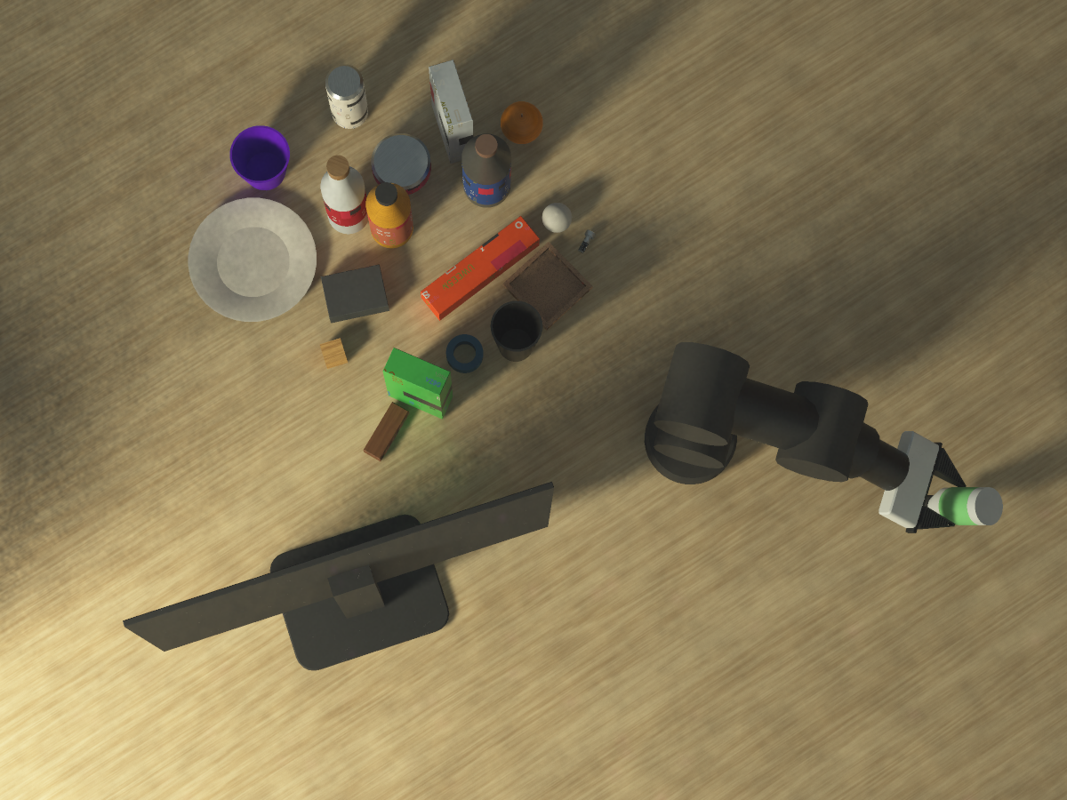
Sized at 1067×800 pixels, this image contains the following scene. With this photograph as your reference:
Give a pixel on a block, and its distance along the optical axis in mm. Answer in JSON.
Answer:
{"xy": [333, 353], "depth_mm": 3187}

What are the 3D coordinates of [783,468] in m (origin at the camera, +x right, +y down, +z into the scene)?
(0.352, 0.097, 3.196)

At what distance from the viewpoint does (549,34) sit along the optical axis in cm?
331.8

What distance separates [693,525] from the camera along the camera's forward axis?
3178 millimetres

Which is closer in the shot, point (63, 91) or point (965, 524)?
point (965, 524)

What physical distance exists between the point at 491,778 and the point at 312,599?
1.156 ft

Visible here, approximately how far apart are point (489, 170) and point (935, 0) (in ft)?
2.42

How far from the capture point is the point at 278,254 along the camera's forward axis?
3.24 m

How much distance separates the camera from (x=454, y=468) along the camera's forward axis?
3.19 metres

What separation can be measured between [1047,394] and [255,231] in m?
1.15

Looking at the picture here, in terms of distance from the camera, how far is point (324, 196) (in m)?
3.12

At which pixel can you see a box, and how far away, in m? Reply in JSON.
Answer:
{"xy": [450, 108], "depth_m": 3.118}

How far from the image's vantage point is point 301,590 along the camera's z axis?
292.0 cm

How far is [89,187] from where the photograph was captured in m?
3.26

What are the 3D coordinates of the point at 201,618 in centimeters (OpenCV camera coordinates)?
(-41.9, 27.5, 286.5)

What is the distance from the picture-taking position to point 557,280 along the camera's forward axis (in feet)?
10.63

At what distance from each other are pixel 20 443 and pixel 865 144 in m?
1.28
